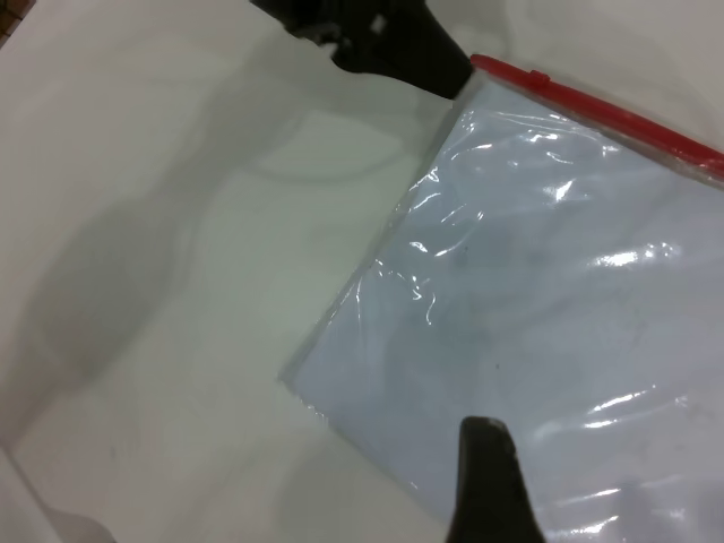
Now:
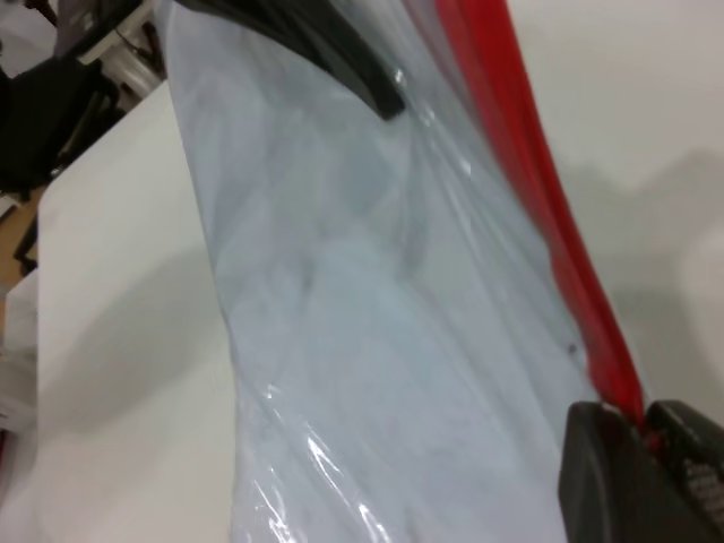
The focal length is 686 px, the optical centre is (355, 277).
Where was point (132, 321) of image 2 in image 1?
[103, 315]
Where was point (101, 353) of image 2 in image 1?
[79, 353]
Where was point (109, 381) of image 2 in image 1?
[101, 372]
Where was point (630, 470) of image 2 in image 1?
on the gripper
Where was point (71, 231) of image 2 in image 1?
out of view
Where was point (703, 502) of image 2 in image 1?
on the gripper
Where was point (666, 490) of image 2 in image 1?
on the gripper
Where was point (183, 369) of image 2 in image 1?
[181, 332]
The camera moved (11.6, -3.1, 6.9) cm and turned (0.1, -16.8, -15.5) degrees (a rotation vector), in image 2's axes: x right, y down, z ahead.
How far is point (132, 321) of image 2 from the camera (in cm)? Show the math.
Same point in image 1: (103, 315)
Lens distortion: small
Corrected for the turn = (103, 315) rotated by (-0.1, 16.8, 15.5) degrees = (311, 275)
Parallax in x = 311 - 132 = 179 px
Pixels from centre = 311 - 355 = -44 px
Depth = (focal length * move right - pixels from centre * move ahead) / parallax = (686 * 11.6 - (-44) * 6.9) / 179 = (7957.6 - (-303.6)) / 179 = 8261.2 / 179 = 46.2 cm
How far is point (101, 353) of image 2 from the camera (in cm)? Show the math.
Same point in image 1: (79, 353)
Lens distortion: small
Corrected for the turn = (79, 353) rotated by (-0.1, 16.8, 15.5) degrees = (282, 304)
Parallax in x = 282 - 101 = 181 px
Pixels from centre = 282 - 355 = -73 px
Depth = (focal length * move right - pixels from centre * move ahead) / parallax = (686 * 11.6 - (-73) * 6.9) / 181 = (7957.6 - (-503.7)) / 181 = 8461.3 / 181 = 46.7 cm
